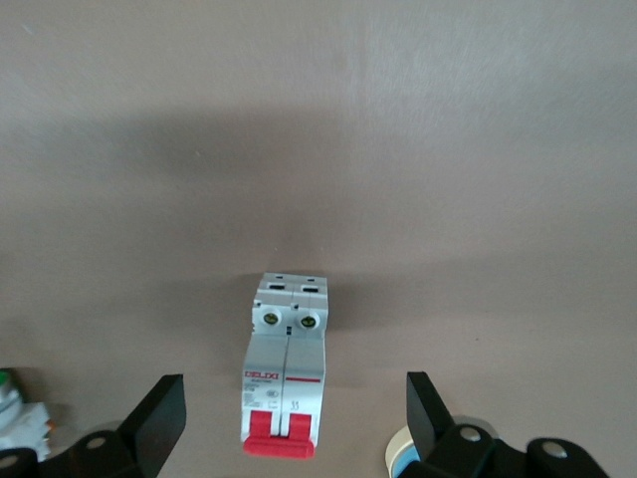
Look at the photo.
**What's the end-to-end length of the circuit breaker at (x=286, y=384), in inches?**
~3.6 inches

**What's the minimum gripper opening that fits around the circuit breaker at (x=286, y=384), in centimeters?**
~3.7 centimeters

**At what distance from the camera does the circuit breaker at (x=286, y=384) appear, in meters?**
~0.174 meters

